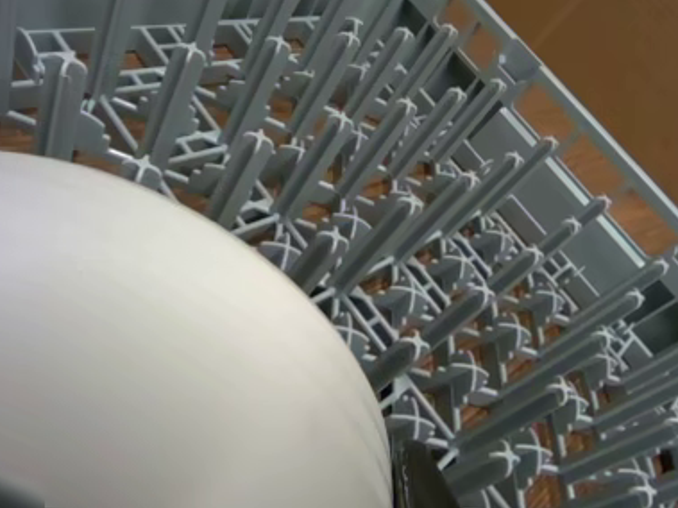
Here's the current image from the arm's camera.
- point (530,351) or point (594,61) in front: point (530,351)
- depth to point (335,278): 0.31m
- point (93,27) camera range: 0.34m
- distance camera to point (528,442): 0.29m
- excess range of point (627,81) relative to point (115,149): 0.28m
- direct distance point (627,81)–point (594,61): 0.04m
